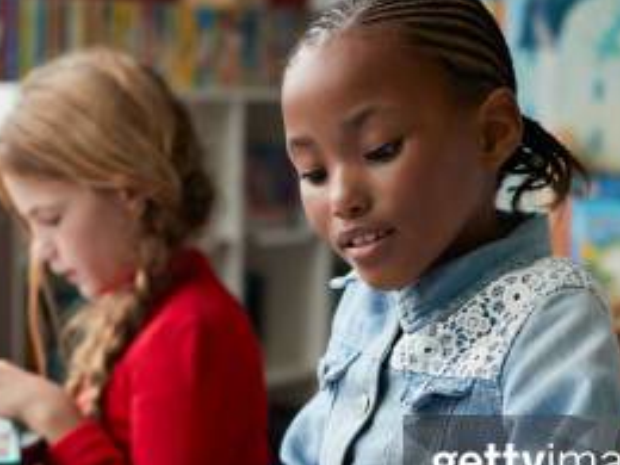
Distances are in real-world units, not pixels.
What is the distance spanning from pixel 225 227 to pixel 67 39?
57 centimetres

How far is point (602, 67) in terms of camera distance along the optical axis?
2.99 meters

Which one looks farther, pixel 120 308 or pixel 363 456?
pixel 120 308

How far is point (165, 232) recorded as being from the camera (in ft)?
5.93

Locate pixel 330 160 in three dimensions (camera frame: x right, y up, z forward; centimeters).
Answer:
(1, 4, 107)

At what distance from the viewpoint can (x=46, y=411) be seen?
65.7 inches

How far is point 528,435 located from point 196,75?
322cm

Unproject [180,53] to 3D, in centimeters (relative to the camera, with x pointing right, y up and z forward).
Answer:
(-32, 43, 415)

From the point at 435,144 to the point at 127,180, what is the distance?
0.75m

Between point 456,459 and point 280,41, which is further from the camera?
point 280,41

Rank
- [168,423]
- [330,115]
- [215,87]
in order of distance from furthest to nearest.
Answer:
[215,87] > [168,423] > [330,115]

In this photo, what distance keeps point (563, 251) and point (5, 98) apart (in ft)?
3.71

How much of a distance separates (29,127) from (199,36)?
2400mm

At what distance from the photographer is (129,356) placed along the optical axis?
172 centimetres

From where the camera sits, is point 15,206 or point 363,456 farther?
point 15,206

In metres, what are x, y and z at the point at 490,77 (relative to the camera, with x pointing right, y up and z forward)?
(0.12, 0.10, 1.13)

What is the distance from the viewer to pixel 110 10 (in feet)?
12.9

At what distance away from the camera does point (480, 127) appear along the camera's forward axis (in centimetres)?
111

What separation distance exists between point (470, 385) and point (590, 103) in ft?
6.48

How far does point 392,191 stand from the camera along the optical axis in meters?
1.07

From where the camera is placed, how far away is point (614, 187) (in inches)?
113

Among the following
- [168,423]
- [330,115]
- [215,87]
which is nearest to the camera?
[330,115]

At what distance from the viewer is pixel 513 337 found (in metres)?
1.07
